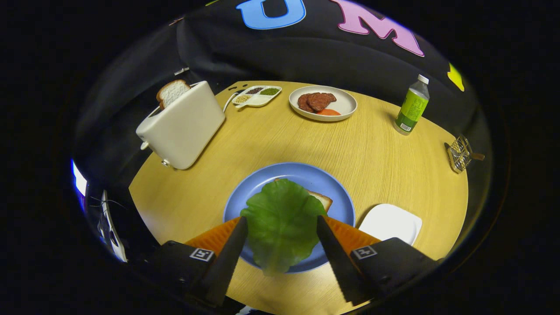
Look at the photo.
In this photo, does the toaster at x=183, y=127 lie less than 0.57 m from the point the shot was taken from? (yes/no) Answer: Yes
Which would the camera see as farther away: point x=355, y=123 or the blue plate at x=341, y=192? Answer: Point x=355, y=123
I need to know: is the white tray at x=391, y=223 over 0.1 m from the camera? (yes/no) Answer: Yes
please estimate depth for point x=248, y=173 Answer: 0.279 m
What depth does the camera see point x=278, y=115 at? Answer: 0.385 m
